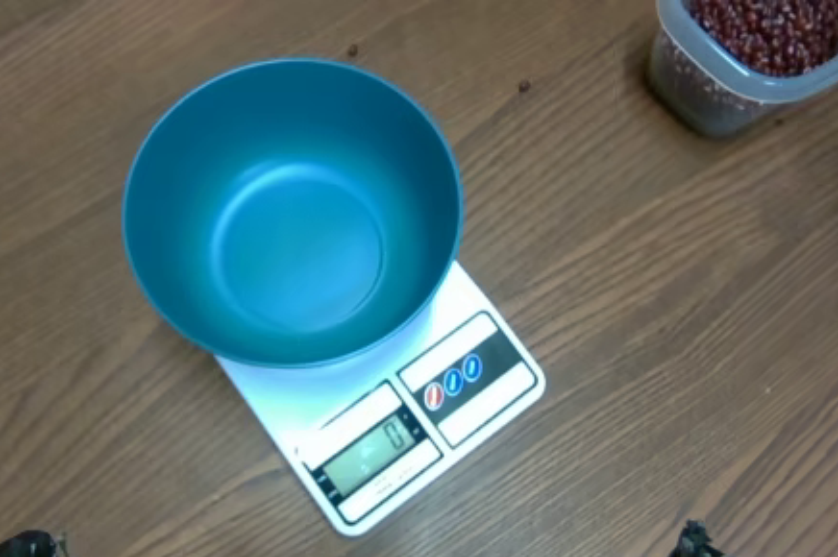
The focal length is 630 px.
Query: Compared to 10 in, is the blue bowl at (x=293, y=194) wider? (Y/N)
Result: N
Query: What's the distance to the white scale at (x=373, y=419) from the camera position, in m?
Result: 0.361 m
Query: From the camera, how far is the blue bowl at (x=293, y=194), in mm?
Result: 375 mm
